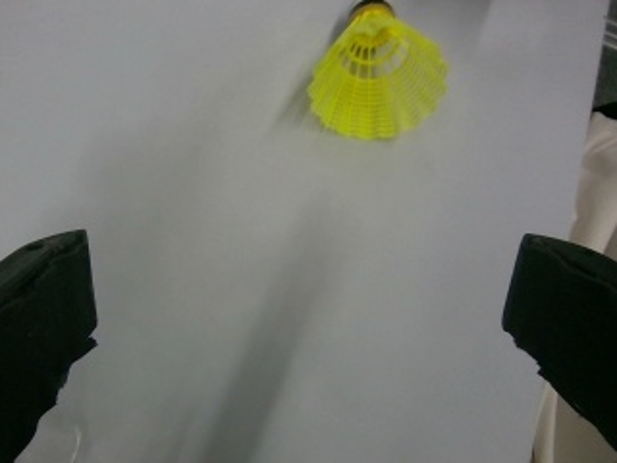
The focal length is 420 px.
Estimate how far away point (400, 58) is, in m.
0.22
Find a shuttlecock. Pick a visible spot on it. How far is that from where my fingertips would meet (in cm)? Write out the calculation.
Where the fingertips would meet: at (296, 259), depth ≈ 11.4 cm
Shuttlecock: at (378, 87), depth ≈ 23.4 cm
Forward = object depth − fingertip depth = 23.4 − 11.4 = 12.0 cm
Right of the fingertips ≈ 5.7 cm
Down from the fingertips ≈ -8.8 cm
Total distance = √(forward² + right² + down²) = √(12.0² + 5.7² + (-8.8)²) = 15.9 cm
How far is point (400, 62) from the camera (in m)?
0.22
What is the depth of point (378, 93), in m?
0.23
